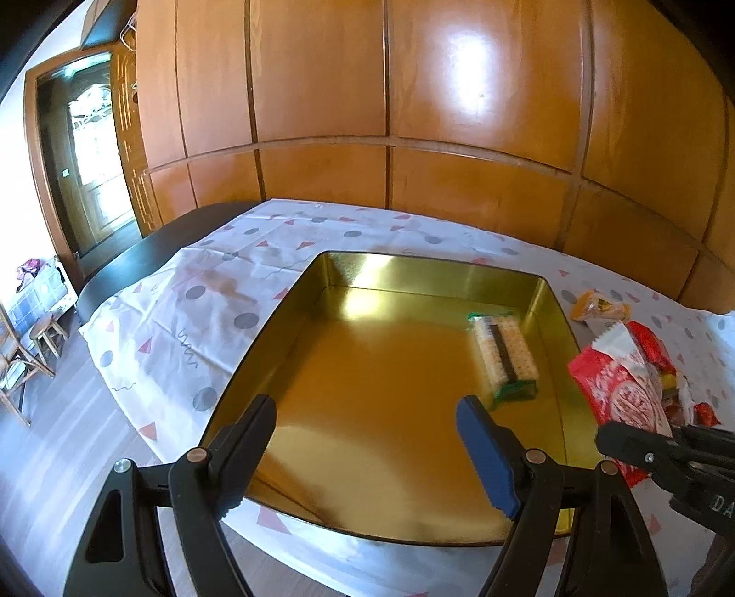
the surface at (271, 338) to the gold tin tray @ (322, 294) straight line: 11.3 centimeters
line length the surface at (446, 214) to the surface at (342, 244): 25.2 centimeters
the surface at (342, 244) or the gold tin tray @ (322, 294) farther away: the surface at (342, 244)
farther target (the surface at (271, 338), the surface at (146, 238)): the surface at (146, 238)
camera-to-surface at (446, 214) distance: 54.7 centimeters
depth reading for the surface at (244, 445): 7.9 centimeters
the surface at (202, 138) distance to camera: 65.8 centimeters
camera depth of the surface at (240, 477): 7.2 centimeters
